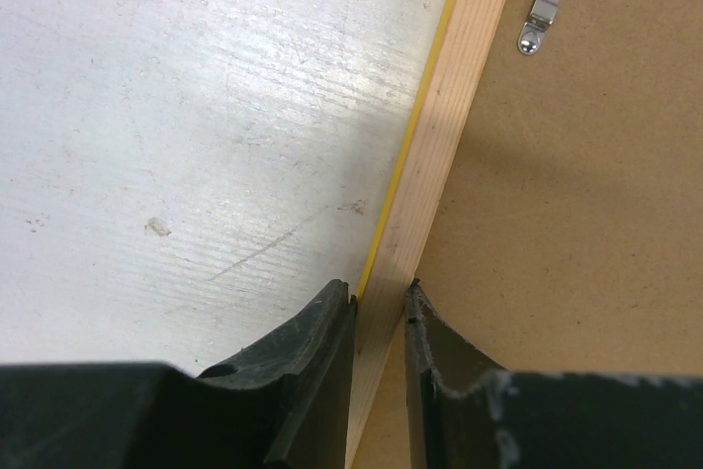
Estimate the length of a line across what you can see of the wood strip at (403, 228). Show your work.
True size ≈ 1.5 cm
Edge pixels: (385, 222), (427, 236)
Size in the image = sqrt((427 - 385)^2 + (236 - 222)^2) = 44 px
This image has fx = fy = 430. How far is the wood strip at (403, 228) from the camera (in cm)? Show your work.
Depth = focal length * true size / size in the image = 430 * 1.5 / 44 = 14.7 cm
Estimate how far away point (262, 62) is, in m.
0.142
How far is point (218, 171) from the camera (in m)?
0.149
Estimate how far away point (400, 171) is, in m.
0.141
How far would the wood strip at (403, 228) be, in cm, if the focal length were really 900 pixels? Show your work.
Depth = focal length * true size / size in the image = 900 * 1.5 / 44 = 30.7 cm
